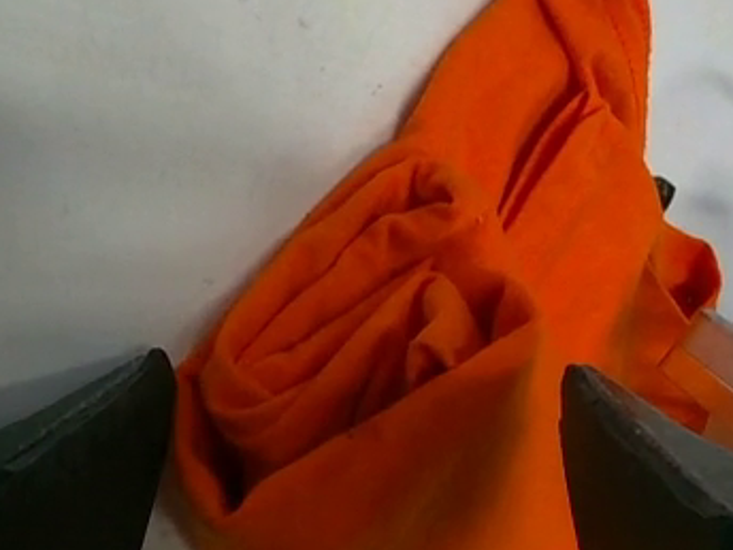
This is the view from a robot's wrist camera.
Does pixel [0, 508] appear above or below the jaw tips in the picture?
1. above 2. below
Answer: 2
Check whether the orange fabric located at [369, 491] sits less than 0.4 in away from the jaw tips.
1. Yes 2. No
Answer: 2
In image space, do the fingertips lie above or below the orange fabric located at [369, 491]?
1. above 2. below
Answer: 1
